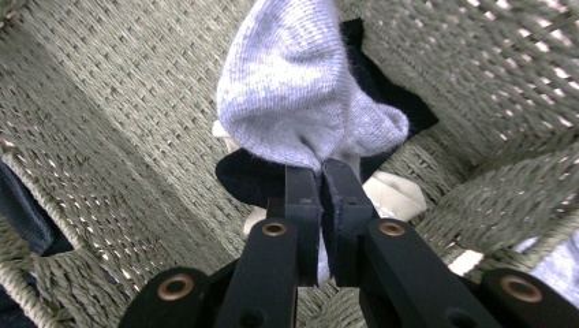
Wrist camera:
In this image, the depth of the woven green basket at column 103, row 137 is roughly 26 cm.
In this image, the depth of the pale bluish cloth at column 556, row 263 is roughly 22 cm.
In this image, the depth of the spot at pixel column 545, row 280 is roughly 22 cm.
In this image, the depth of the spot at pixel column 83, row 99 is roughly 26 cm.
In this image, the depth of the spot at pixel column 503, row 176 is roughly 18 cm.
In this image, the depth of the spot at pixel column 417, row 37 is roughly 20 cm.
